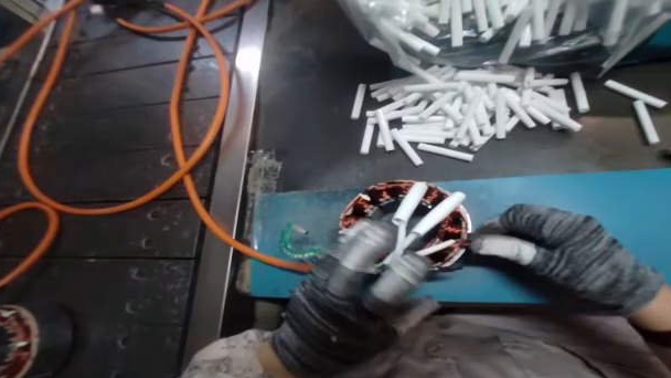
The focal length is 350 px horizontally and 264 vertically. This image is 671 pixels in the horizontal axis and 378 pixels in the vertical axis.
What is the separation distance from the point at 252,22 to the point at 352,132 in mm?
316

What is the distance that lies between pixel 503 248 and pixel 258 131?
1.163 ft

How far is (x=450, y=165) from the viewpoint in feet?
1.211

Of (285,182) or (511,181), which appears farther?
(285,182)

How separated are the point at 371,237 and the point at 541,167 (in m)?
0.237

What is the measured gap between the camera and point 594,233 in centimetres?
23.7

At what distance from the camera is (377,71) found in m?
0.444

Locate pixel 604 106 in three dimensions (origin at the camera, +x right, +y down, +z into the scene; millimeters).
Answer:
(280, -113, 353)

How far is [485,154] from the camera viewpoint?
0.364 metres

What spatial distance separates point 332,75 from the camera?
0.464 metres

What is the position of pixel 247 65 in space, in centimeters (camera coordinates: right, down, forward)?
(-12.7, -23.6, 52.9)

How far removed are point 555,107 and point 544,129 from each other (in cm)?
2.9

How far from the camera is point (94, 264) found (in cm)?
46.8

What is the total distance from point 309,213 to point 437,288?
17.1 cm

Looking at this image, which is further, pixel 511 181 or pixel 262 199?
pixel 262 199

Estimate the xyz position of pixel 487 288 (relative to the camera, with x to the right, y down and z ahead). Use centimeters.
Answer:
(14.8, 12.8, 32.1)

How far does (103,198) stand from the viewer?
51.6 centimetres

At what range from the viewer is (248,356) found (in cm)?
26.9

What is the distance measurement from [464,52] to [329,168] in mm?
206

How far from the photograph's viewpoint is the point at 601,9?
0.287 meters

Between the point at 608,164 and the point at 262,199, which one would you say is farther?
the point at 262,199
